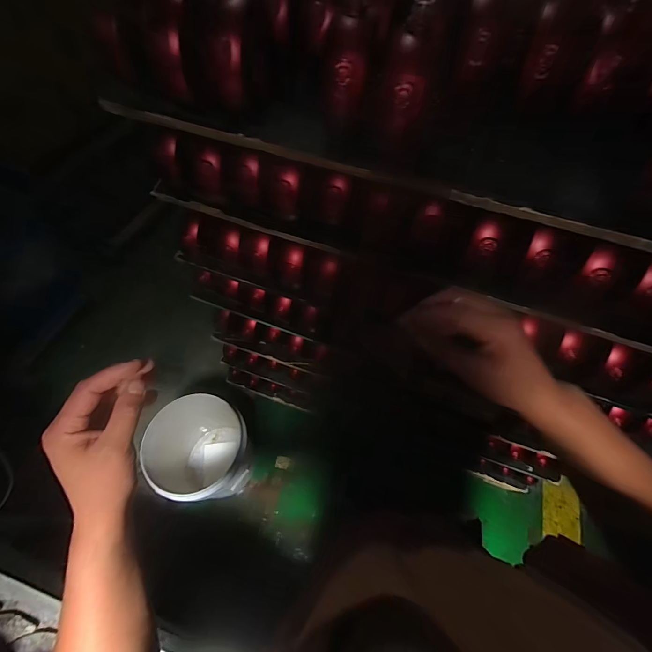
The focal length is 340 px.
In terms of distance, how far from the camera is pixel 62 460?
270 mm

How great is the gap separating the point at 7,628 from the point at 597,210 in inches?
42.94

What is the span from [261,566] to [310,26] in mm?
1590

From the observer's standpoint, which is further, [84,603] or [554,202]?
[554,202]

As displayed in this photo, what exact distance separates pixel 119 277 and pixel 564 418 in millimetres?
2037

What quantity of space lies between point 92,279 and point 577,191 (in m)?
1.951

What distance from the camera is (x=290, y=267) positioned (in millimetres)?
725

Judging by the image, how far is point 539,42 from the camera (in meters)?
0.426

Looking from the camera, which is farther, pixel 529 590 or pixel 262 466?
pixel 262 466

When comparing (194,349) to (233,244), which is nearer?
(233,244)

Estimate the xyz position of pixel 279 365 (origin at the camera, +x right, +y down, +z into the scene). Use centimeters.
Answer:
(-15.6, 13.3, 115.1)

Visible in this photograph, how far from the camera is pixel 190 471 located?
128.8 centimetres

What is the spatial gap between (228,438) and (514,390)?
1310 millimetres

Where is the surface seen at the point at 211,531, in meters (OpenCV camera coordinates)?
(-0.438, 0.786, 1.305)

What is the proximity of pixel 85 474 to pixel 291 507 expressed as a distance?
3.727 ft

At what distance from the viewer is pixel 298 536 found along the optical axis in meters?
1.221

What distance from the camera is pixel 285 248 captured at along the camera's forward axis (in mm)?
705

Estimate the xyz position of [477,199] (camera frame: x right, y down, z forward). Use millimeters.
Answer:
(197, -165, 444)

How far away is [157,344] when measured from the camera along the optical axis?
5.531 ft

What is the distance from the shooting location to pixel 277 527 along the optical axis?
123.5 centimetres

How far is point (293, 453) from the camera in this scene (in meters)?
1.340

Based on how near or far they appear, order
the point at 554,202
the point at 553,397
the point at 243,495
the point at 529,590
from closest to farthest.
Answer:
1. the point at 529,590
2. the point at 553,397
3. the point at 554,202
4. the point at 243,495

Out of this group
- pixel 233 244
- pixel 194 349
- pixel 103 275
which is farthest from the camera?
pixel 103 275
